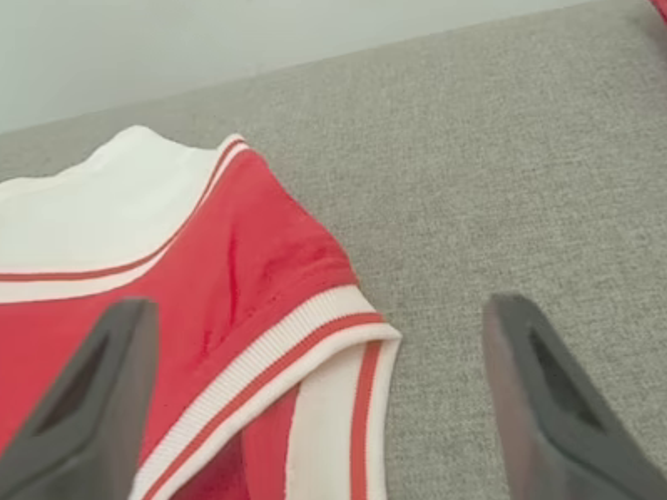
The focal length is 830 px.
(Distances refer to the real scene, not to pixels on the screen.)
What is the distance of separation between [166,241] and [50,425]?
5.87 inches

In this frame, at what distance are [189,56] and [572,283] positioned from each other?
1.304ft

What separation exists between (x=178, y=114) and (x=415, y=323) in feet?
0.645

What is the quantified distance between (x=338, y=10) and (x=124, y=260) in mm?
329

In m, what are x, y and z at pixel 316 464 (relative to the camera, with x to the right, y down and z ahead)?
(-0.004, 0.044, 0.165)

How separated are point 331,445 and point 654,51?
200 mm

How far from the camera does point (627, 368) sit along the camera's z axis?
0.572 feet

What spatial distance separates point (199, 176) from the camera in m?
0.250

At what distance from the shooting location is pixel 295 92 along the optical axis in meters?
0.344

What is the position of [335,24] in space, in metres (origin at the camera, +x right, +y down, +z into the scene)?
(0.000, -0.141, 0.525)

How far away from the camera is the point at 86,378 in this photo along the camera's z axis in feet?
0.305

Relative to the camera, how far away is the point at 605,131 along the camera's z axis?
0.249 meters

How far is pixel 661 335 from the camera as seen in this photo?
180 mm

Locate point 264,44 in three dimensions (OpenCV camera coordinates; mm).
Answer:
(-45, -131, 535)

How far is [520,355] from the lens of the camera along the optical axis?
0.096 meters

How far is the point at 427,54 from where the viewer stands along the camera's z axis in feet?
1.140

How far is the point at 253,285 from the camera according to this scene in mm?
194
